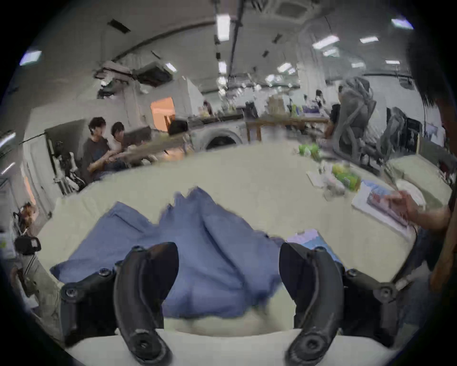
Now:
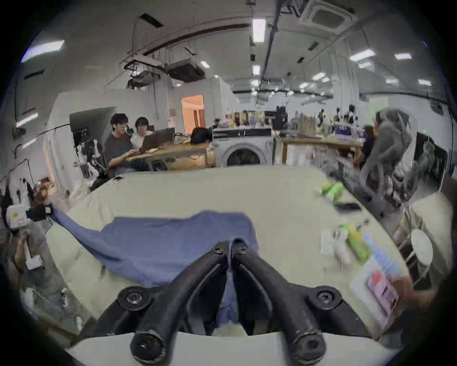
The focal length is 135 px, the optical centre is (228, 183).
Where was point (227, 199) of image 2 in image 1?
[213, 168]
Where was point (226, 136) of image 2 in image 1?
[202, 125]
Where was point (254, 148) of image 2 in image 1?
[230, 133]
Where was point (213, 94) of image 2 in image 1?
[182, 96]
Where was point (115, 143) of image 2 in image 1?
[93, 147]
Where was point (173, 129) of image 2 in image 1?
[148, 128]
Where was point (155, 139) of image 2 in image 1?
[133, 139]
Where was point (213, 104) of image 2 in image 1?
[183, 105]
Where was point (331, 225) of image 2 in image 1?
[314, 168]
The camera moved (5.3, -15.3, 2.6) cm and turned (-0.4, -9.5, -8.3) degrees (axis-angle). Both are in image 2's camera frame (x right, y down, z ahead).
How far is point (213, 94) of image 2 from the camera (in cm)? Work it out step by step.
Same point in image 1: (182, 96)
Lens distortion: too large to triangulate
Depth by eye ≈ 513.6 cm
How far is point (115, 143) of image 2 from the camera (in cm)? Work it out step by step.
Same point in image 1: (93, 147)
Lens distortion: too large to triangulate
Depth by eye ≈ 125.0 cm
